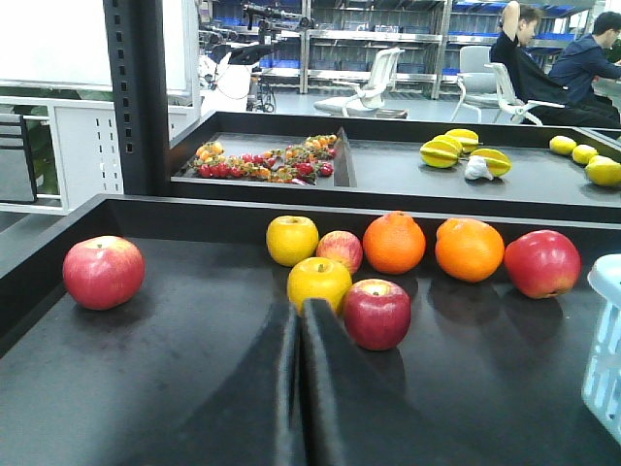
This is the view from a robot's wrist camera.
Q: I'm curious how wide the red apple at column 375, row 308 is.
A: 3.0 inches
